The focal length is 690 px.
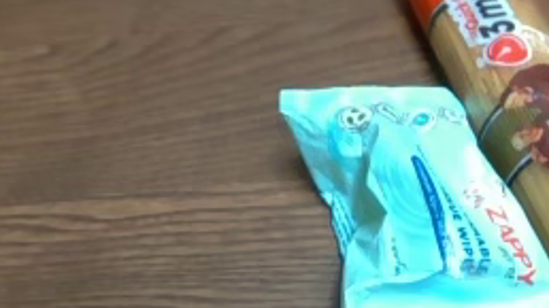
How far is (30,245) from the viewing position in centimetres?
28.6

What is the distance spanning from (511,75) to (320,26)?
0.120 m

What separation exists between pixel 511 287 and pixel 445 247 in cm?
2.5

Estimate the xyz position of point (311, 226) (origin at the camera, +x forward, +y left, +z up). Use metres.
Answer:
(0.293, -0.015, -0.030)

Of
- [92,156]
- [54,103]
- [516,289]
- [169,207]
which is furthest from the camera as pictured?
[54,103]

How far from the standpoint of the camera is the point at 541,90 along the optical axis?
296 mm

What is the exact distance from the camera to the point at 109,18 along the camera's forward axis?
0.406 meters

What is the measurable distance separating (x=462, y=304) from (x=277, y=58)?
17.8cm

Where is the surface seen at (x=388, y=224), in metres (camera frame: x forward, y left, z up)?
(0.257, -0.040, -0.025)

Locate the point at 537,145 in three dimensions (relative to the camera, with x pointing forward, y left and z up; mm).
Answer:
(281, -101, 3)

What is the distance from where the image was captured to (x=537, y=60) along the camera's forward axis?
30.8 centimetres

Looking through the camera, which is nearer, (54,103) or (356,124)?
(356,124)

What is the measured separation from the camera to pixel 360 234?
10.33 inches

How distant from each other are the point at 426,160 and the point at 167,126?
13.0cm

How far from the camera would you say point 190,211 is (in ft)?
0.981

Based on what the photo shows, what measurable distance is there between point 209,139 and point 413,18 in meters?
0.143

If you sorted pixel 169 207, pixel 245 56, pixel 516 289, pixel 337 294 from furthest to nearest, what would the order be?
pixel 245 56
pixel 169 207
pixel 337 294
pixel 516 289

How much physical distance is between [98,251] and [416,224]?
0.419 ft

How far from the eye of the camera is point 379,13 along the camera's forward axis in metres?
0.400

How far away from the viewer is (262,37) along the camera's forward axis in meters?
0.387

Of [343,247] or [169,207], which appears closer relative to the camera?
[343,247]

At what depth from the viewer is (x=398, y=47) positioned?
1.237ft

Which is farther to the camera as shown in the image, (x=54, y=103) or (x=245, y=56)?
(x=245, y=56)
